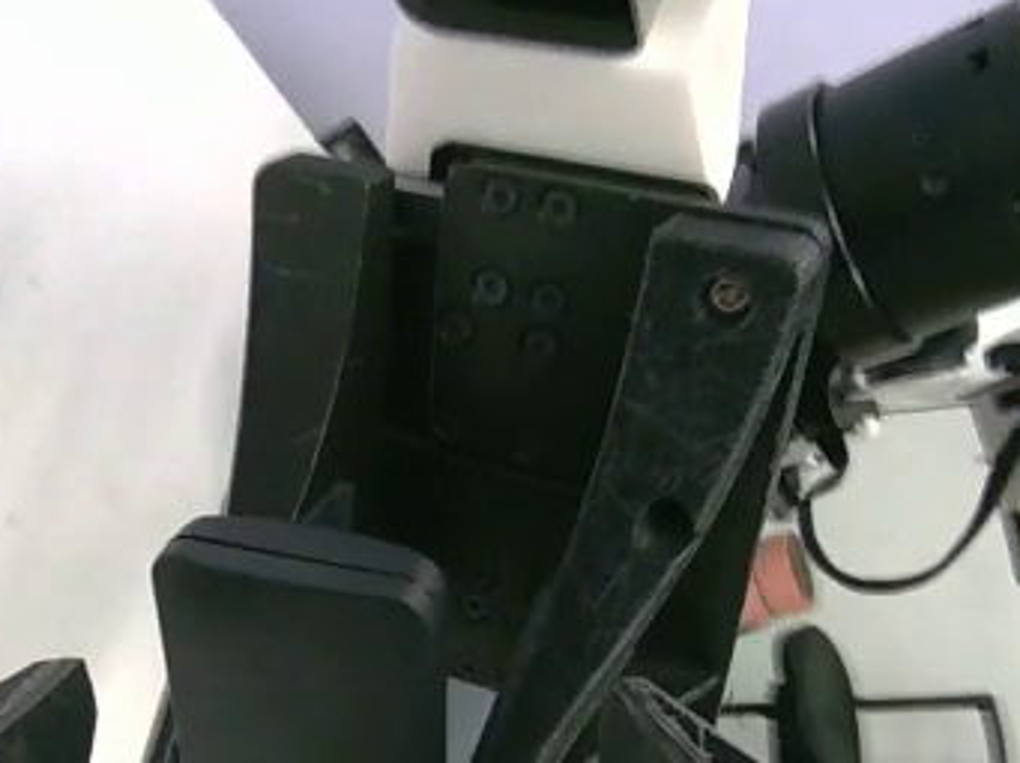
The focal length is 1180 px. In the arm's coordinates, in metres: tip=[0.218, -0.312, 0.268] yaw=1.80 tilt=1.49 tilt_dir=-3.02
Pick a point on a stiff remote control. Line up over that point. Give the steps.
Stiff remote control: at (297, 629)
Where the gripper would land: (339, 696)
Gap right in the image ≈ -0.008 m
Gap up in the image ≈ 0.007 m
Image right, in the arm's axes = (cos(yaw), sin(yaw)) = (cos(1.80), sin(1.80)) = (-0.227, 0.974)
Image up, in the arm's axes = (-sin(yaw), cos(yaw)) = (-0.974, -0.227)
Move = gap right × image right + gap up × image up = -0.008 × (-0.227, 0.974) + 0.007 × (-0.974, -0.227) = (-0.005, -0.009) m
New position = tip + move = (0.218, -0.312) + (-0.005, -0.009) = (0.213, -0.321) m
Length of the move = √((-0.005)² + (-0.009)²) = 0.010 m
Lined up before moving (within 0.02 m)? 0.010 < 0.02, so yes
